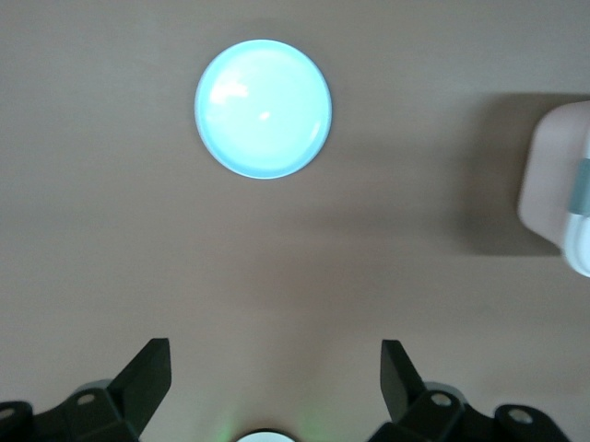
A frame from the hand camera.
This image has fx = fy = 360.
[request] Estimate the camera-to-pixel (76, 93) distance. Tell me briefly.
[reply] It's roughly 492mm from the lens.
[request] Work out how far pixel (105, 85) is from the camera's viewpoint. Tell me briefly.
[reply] I'd estimate 491mm.
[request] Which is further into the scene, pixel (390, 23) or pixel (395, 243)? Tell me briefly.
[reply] The farther one is pixel (395, 243).
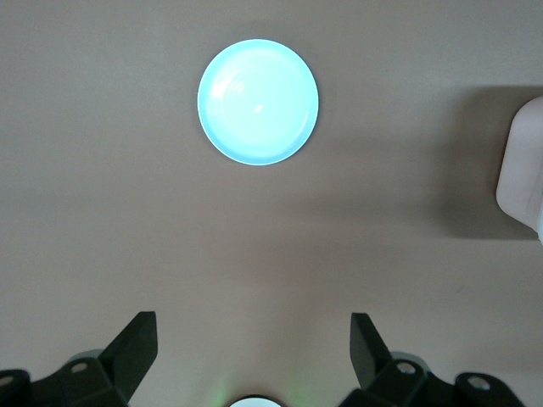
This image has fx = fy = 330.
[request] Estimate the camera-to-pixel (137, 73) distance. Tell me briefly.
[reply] It's roughly 507mm from the lens.
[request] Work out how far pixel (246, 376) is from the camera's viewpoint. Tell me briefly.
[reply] I'd estimate 670mm.
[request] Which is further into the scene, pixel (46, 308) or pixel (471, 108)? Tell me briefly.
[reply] The farther one is pixel (46, 308).
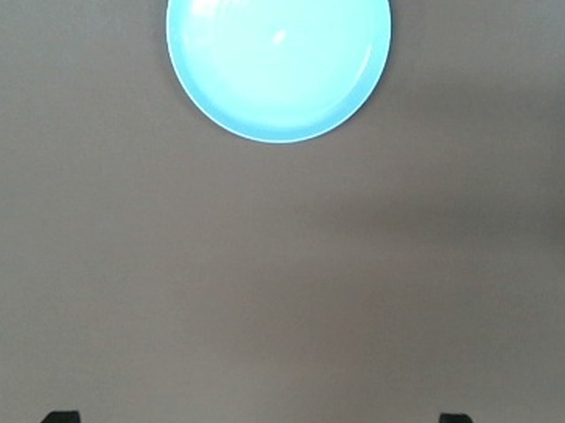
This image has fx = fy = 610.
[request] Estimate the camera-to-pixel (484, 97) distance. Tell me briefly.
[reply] It's roughly 528mm from the lens.
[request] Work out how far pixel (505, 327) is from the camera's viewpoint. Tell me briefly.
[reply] I'd estimate 589mm.
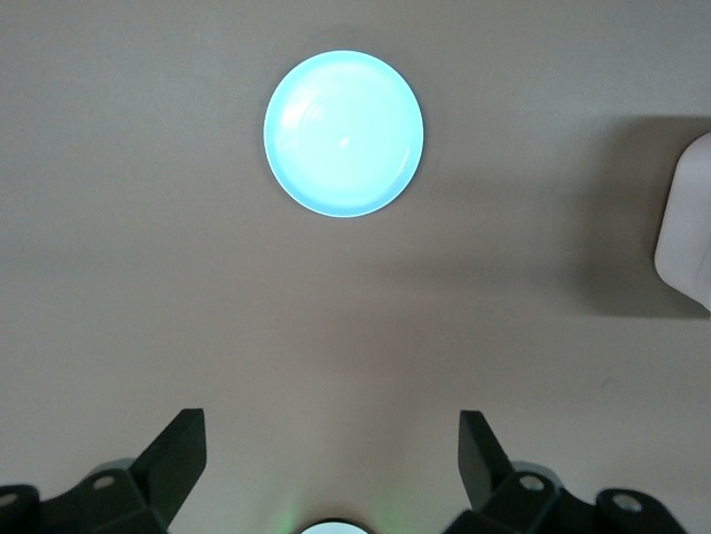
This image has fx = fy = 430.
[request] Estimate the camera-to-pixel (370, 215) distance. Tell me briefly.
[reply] It's roughly 544mm from the lens.
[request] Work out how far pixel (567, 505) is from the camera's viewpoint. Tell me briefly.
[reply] I'd estimate 101mm.
